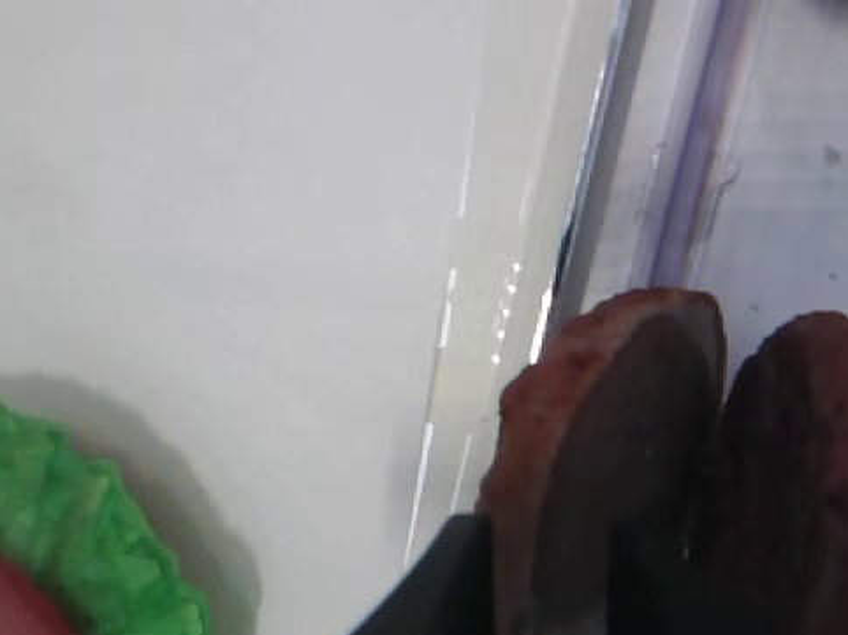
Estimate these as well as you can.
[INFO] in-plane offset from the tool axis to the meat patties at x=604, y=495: Right: 9 mm, then up: 0 mm
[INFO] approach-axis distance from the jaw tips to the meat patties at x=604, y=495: 22 mm
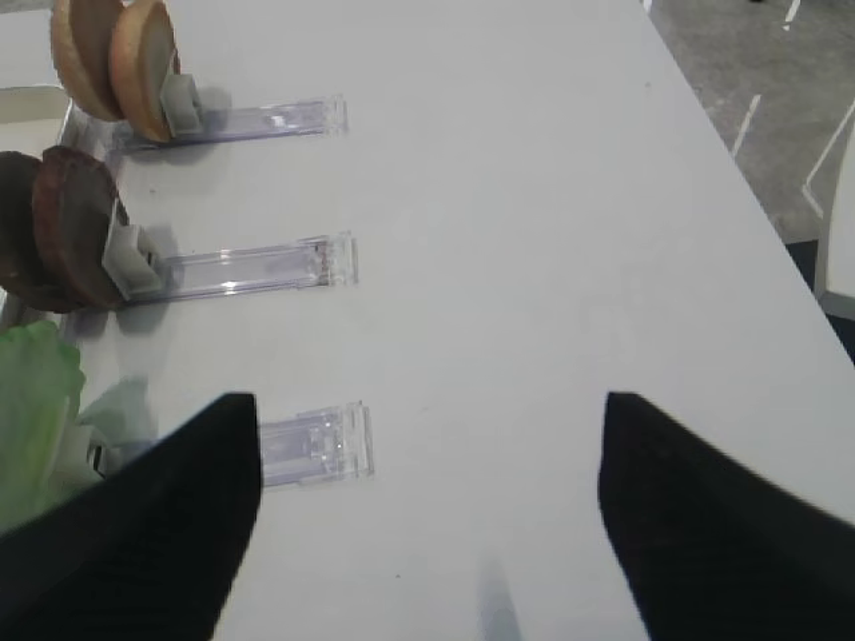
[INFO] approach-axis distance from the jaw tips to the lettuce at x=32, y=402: 148 mm
